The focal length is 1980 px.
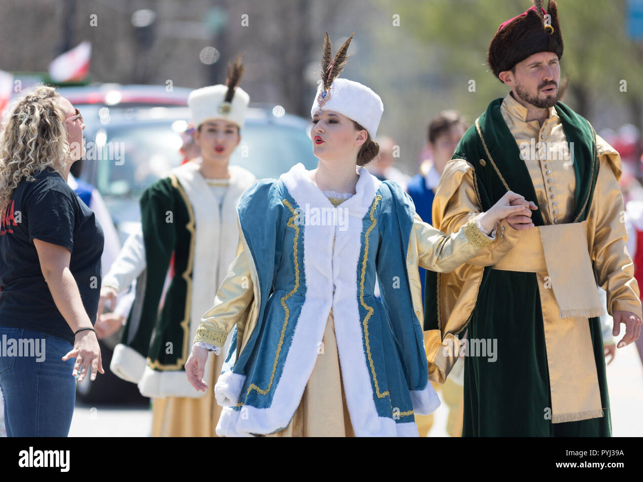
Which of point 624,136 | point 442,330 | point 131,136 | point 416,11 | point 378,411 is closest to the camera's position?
point 378,411

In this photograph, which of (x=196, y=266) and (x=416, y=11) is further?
(x=416, y=11)

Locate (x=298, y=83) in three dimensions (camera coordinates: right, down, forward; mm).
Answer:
(-606, -4195, 52812)

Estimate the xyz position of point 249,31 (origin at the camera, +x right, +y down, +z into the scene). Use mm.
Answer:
(-2081, -6046, 57062)

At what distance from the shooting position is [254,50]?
57.5m

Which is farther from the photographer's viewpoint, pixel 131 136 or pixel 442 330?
pixel 131 136

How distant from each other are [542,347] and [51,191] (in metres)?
2.13

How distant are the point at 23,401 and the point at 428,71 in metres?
57.9

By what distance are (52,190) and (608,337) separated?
12.5ft

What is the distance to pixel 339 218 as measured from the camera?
7453 mm

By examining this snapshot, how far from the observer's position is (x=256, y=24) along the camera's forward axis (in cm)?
5716

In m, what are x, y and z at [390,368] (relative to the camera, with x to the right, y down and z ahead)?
(0.25, 0.47, 7.29)

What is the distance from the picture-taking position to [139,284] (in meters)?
10.7

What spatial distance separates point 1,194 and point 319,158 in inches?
48.5

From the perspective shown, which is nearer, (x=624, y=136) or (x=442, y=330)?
(x=442, y=330)

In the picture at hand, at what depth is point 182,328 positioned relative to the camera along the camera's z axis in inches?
407

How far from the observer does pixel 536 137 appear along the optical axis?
27.0ft

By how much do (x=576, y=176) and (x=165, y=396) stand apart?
9.88ft

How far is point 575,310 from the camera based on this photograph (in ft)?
26.0

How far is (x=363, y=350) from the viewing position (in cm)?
722

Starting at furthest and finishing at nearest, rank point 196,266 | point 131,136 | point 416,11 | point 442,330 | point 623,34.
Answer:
1. point 416,11
2. point 623,34
3. point 131,136
4. point 196,266
5. point 442,330

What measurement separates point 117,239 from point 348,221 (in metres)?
5.85

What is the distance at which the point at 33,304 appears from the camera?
7316 mm
